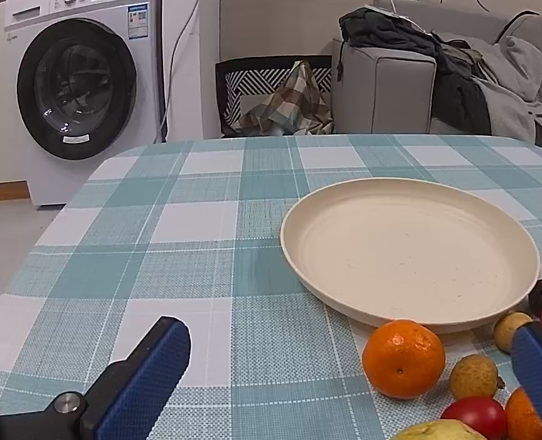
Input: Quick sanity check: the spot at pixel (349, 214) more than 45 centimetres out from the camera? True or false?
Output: false
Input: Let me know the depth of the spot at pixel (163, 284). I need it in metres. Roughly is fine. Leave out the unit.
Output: 0.27
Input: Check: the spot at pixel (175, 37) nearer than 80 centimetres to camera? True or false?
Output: false
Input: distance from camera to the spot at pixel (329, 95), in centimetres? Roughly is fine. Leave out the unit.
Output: 166
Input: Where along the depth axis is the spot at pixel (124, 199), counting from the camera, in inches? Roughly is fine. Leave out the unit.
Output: 16
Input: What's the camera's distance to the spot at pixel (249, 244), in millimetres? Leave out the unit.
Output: 317
